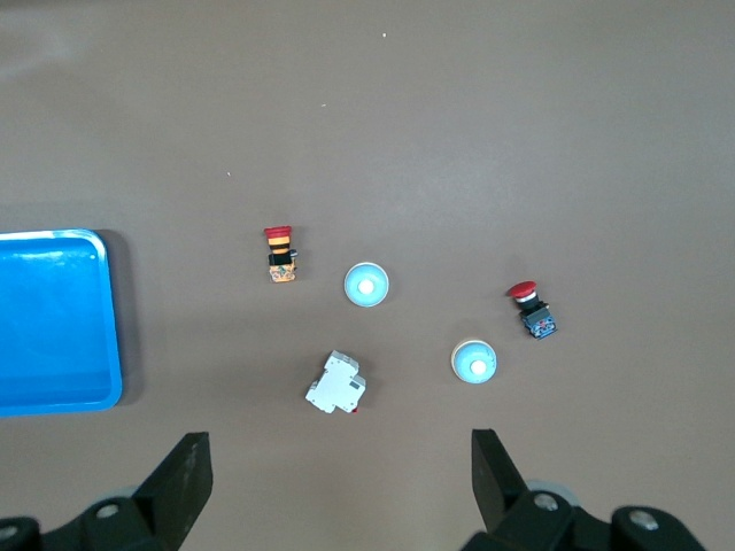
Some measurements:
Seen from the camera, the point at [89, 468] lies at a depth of 68.4 centimetres.
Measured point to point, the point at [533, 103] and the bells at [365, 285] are 34.8 centimetres apart.
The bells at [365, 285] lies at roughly 61.7 centimetres from the camera.
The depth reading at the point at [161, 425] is 67.5 centimetres.
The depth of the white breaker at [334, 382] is 62.8 centimetres.
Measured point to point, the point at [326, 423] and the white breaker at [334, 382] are 8.5 centimetres apart.
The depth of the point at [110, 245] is 65.0 centimetres.
